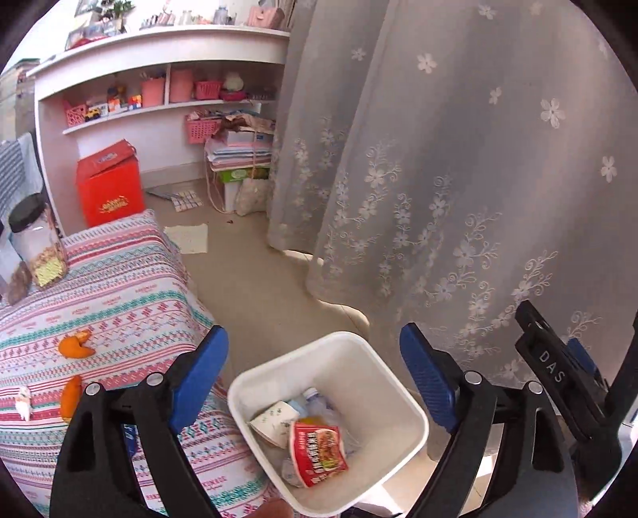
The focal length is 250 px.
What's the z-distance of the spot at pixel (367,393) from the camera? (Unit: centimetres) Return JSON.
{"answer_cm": 37.1}
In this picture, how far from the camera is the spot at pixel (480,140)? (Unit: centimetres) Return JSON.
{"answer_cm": 27.1}
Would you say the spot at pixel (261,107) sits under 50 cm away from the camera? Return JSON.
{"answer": false}
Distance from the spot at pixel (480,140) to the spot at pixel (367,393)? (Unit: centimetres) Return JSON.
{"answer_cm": 44.8}
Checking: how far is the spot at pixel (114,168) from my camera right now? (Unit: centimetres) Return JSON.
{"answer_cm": 57.8}
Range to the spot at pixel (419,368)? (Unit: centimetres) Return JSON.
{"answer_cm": 8.8}
